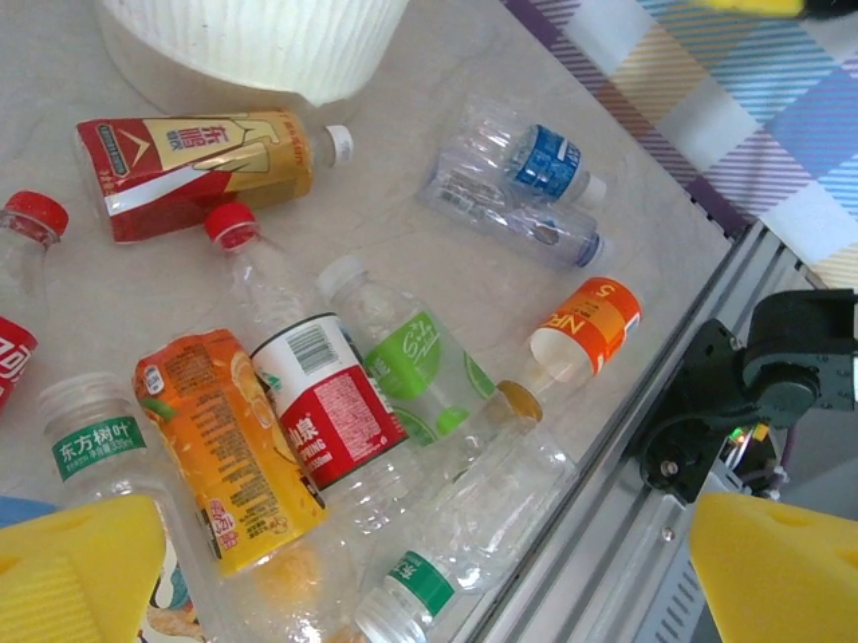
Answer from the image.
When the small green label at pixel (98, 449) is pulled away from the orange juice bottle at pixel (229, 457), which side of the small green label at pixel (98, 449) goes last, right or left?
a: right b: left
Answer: a: right
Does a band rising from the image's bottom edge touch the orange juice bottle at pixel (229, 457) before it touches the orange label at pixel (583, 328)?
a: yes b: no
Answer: a: yes
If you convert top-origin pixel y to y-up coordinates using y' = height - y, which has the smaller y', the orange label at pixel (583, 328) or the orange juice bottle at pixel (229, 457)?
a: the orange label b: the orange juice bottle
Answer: b: the orange juice bottle
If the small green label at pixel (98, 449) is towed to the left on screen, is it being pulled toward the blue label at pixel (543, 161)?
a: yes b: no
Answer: b: no
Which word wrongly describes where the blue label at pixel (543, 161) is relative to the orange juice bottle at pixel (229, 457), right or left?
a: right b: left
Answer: b: left
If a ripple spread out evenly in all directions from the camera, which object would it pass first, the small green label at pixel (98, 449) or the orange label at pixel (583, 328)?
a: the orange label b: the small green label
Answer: b: the small green label
